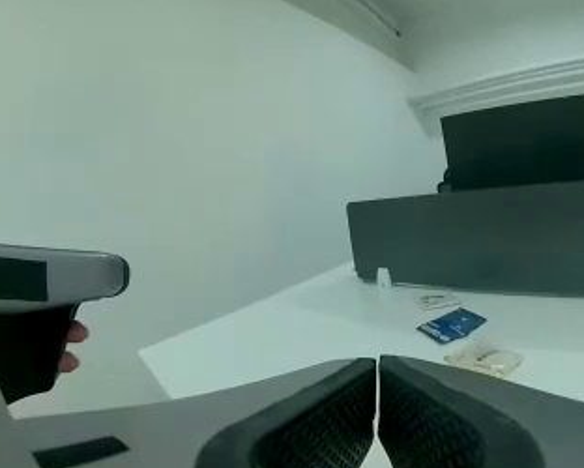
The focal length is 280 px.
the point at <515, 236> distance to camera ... 467 millimeters
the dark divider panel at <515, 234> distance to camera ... 466 millimeters
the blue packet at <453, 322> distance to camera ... 466 millimeters
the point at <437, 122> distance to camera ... 3105 millimeters
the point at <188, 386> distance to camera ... 488 millimeters
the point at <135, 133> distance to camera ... 1266 millimeters
